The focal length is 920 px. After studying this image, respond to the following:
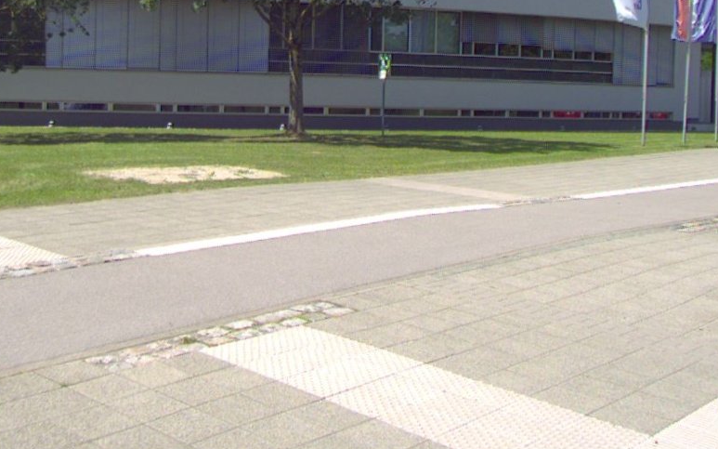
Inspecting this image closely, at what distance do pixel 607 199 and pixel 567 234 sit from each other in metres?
4.00

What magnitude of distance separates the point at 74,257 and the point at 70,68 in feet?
87.0

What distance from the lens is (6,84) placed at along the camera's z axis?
1234 inches

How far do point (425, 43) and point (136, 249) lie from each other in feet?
102

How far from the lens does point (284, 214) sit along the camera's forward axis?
1025 centimetres

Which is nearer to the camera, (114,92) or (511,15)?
(114,92)

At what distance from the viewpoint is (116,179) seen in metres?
12.4

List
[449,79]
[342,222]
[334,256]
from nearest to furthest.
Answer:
[334,256]
[342,222]
[449,79]

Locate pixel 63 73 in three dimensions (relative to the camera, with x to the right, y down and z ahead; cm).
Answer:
(-1060, -516, 3186)

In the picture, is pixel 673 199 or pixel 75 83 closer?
pixel 673 199

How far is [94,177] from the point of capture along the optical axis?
1236 centimetres

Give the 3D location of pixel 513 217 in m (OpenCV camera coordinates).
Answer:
(1.68, -0.10, 10.94)

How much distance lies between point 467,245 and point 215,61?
2622 centimetres

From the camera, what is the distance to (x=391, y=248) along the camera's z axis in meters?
8.54

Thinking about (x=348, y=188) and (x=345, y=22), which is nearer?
(x=348, y=188)

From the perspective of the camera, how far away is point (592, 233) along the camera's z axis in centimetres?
1001

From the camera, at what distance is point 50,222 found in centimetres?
877

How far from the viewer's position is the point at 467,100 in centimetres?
3855

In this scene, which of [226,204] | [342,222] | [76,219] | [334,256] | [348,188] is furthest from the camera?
[348,188]

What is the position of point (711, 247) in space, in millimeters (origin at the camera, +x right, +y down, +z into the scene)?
(3234, 162, 9528)

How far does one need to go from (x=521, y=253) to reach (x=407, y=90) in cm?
2898

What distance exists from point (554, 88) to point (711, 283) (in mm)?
33959

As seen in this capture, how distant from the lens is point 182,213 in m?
9.89
